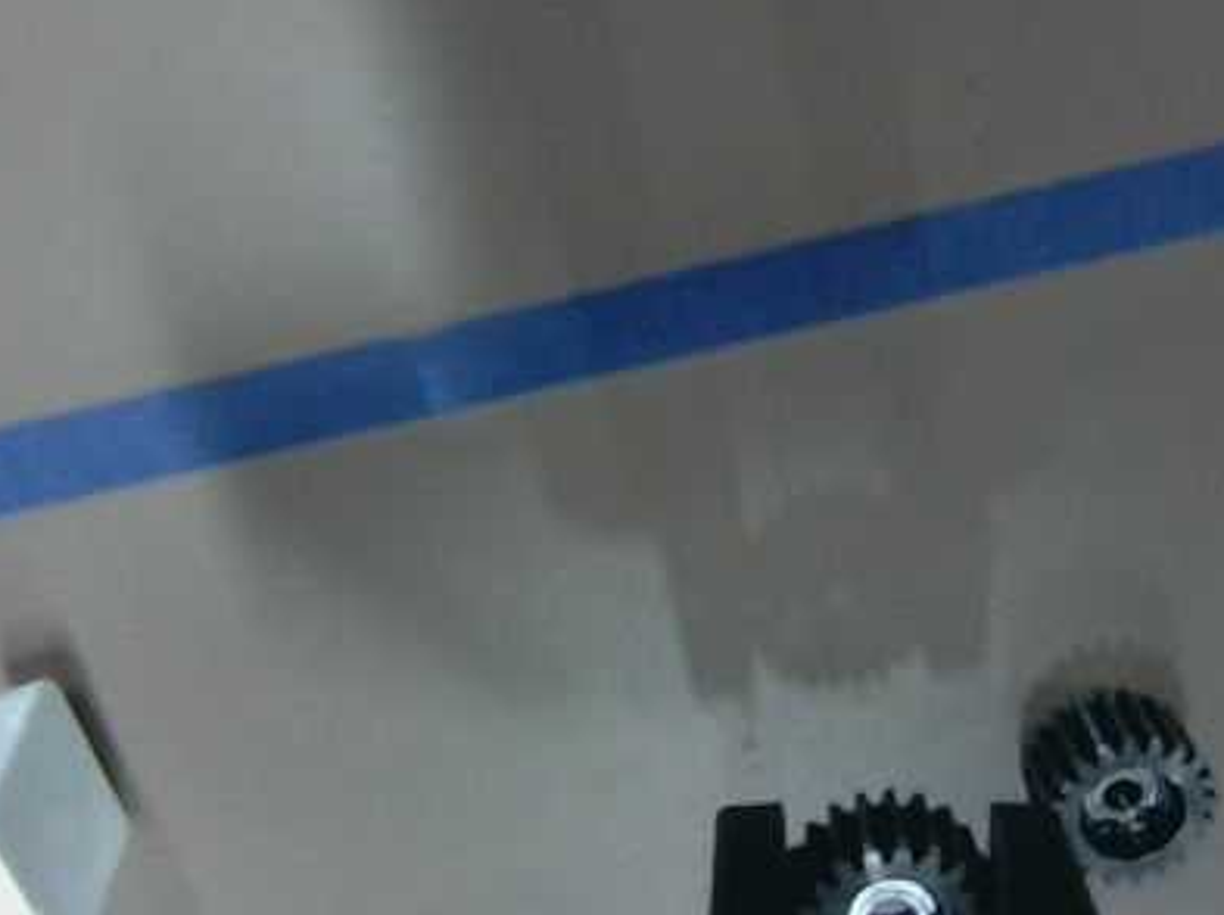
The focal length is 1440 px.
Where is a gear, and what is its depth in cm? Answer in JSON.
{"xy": [1110, 760], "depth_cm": 17.2}
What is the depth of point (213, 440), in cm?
15.9
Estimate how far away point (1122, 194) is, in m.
0.159
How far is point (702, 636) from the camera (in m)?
0.173
